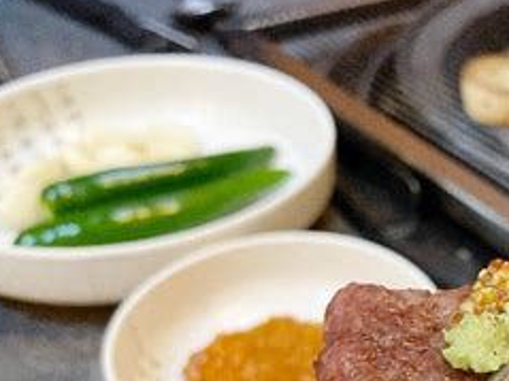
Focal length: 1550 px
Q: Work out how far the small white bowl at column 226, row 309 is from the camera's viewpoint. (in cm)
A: 40.9 cm.
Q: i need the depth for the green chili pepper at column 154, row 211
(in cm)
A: 43.0 cm.
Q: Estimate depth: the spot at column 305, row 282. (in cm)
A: 41.5 cm.
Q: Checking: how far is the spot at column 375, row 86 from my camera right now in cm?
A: 47.7 cm.
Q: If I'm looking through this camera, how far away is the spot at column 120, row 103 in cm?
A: 48.3 cm.
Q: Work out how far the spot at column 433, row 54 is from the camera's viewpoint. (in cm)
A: 48.2 cm.
